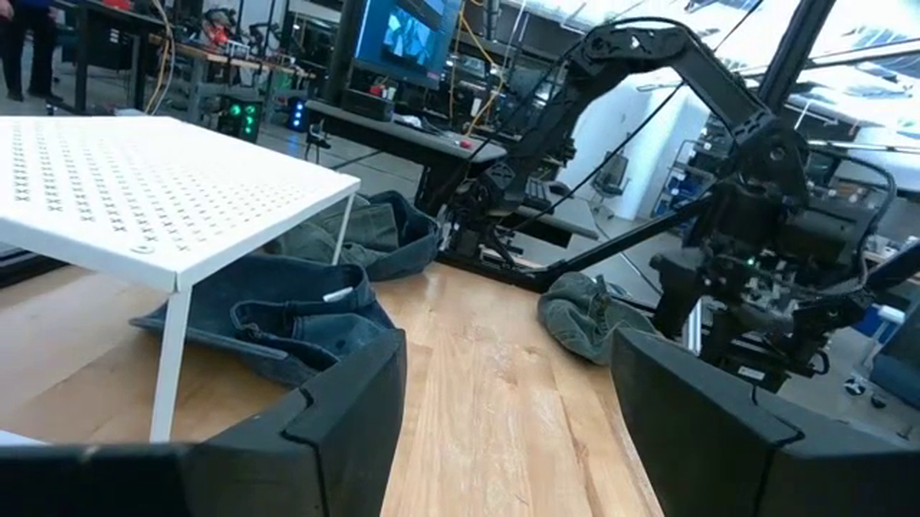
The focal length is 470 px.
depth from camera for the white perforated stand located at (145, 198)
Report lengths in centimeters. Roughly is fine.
28
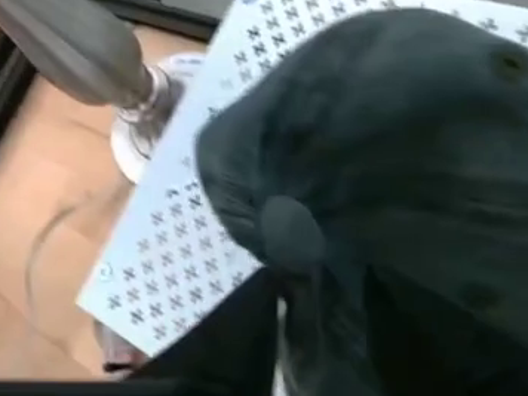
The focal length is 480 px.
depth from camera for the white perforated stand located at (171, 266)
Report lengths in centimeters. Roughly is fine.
23
